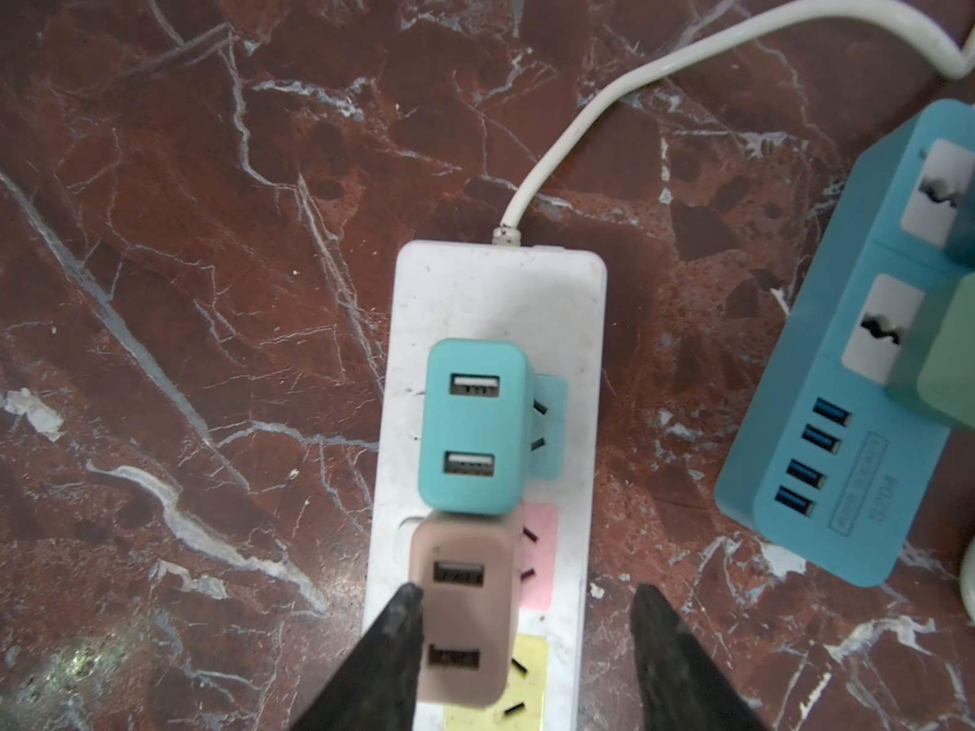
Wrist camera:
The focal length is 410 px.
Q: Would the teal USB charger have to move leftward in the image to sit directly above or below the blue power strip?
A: no
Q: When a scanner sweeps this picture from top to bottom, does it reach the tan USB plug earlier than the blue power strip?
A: no
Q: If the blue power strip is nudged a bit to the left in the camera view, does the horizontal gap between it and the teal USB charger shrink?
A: yes
